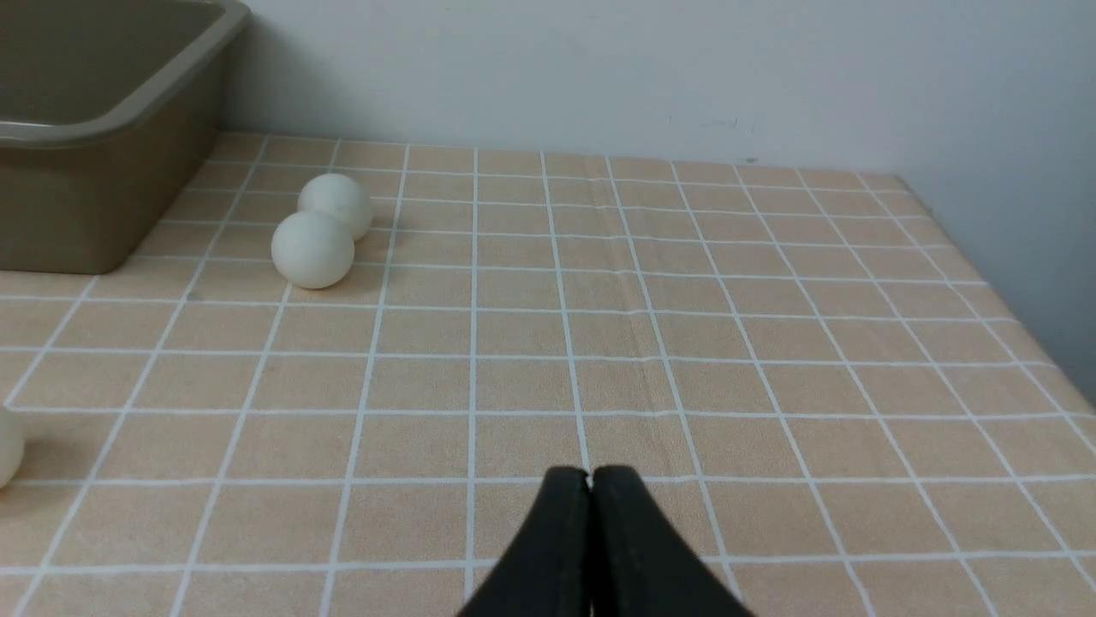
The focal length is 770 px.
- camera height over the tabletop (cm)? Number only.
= 24.2
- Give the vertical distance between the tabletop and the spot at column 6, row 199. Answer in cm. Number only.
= 5.1
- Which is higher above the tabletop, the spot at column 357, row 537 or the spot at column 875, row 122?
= spot at column 875, row 122
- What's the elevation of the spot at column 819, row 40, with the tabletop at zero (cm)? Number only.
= 9.4
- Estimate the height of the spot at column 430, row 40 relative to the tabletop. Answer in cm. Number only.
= 7.2
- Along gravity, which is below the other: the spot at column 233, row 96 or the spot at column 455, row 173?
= spot at column 455, row 173
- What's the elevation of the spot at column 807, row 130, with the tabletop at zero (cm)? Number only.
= 2.9
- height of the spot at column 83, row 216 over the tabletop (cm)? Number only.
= 4.1
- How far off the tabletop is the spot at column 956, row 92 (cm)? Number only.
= 6.6
